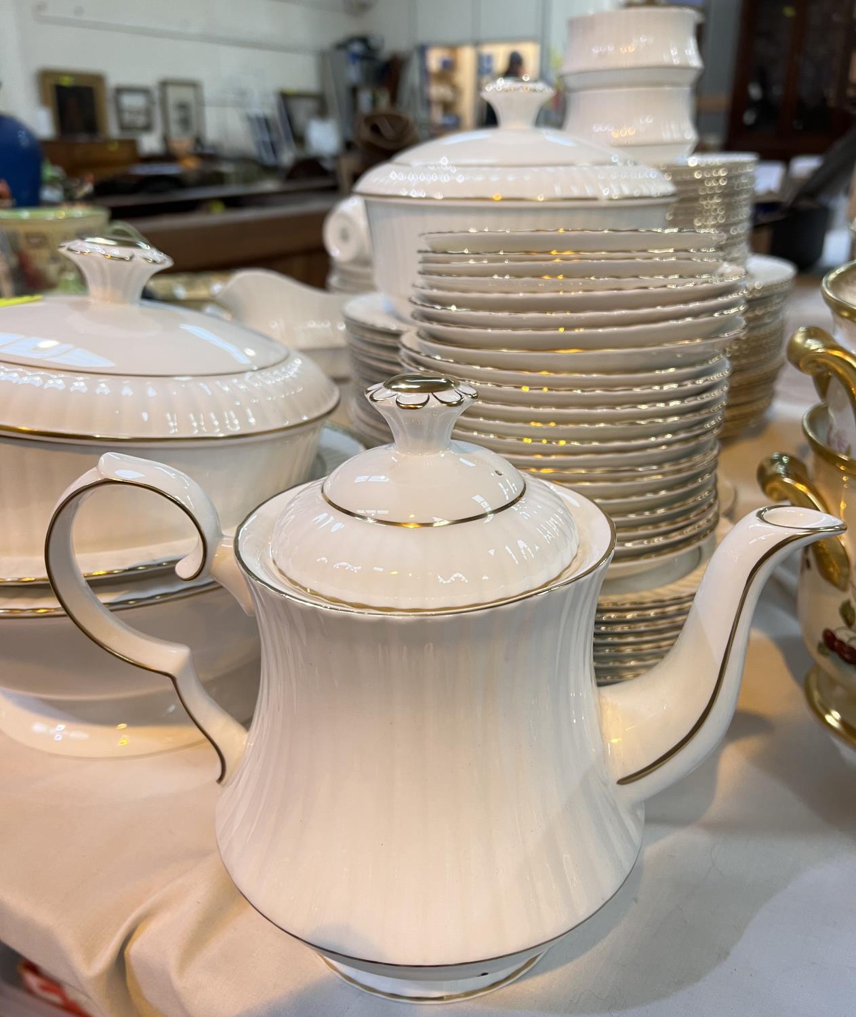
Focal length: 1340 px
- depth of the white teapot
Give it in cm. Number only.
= 48.5
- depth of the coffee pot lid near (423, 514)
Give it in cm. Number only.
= 49.0
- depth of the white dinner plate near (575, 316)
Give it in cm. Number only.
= 61.6
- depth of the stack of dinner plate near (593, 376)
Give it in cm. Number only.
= 61.9
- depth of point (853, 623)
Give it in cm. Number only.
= 60.1
